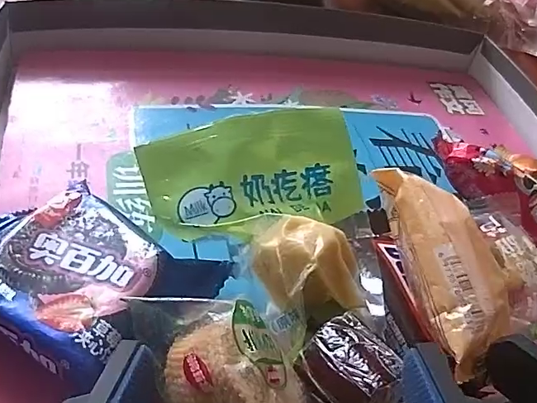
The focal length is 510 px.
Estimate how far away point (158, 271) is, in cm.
14.1
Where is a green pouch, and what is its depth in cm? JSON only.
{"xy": [253, 175], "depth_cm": 17.0}
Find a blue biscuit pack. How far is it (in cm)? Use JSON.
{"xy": [63, 274], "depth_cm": 13.3}
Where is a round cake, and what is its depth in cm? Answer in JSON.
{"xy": [224, 386], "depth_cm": 11.4}
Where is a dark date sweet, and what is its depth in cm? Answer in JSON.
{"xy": [352, 373], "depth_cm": 13.3}
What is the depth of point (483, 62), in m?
0.316
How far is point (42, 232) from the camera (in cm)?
14.2
